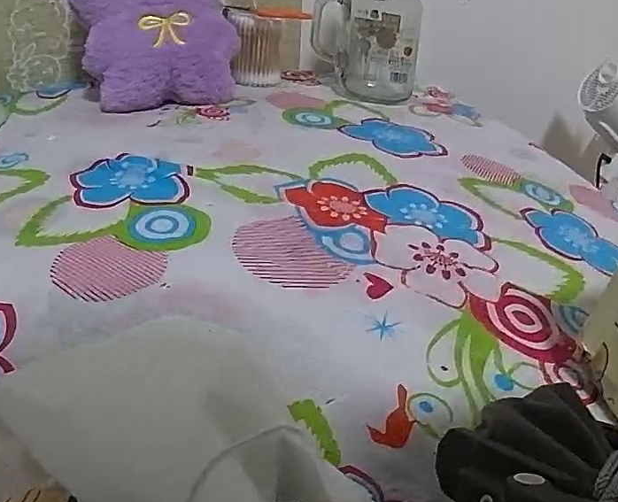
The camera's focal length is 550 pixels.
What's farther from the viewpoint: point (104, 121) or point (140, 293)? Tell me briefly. point (104, 121)
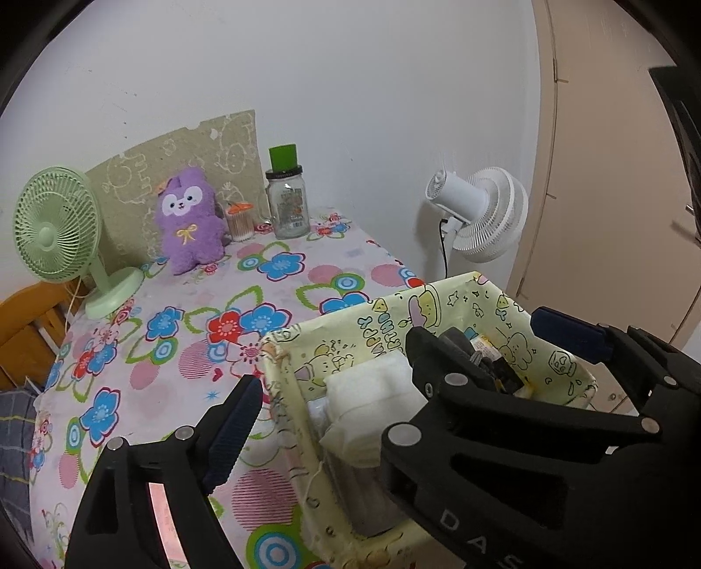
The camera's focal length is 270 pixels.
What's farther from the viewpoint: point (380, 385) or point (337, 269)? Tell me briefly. point (337, 269)
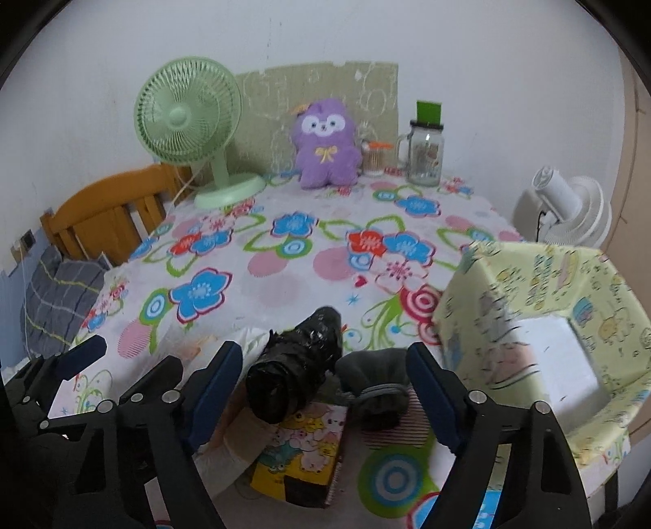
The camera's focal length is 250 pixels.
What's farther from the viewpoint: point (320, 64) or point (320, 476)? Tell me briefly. point (320, 64)
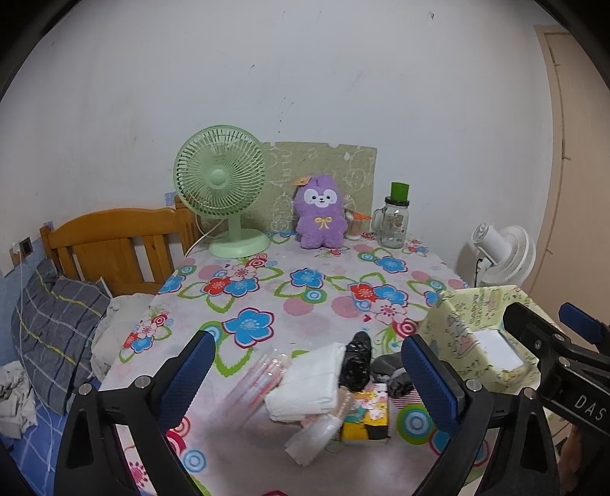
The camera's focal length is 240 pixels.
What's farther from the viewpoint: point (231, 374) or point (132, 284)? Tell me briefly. point (132, 284)
